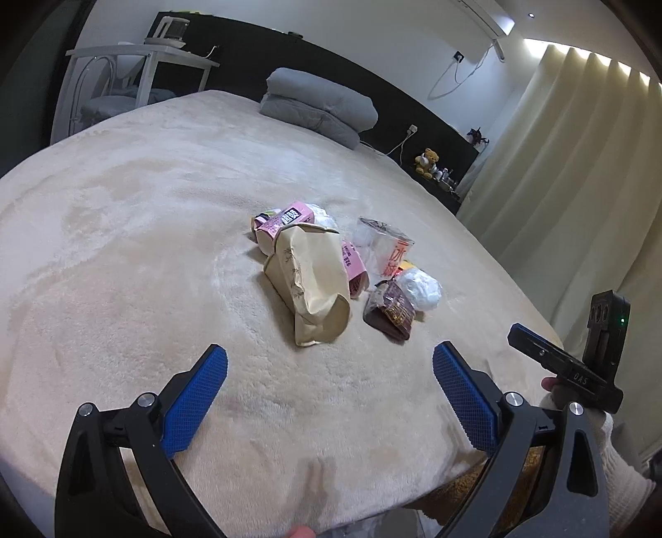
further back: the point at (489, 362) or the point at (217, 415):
point at (489, 362)
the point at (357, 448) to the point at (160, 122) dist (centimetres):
71.9
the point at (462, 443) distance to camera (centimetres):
21.5
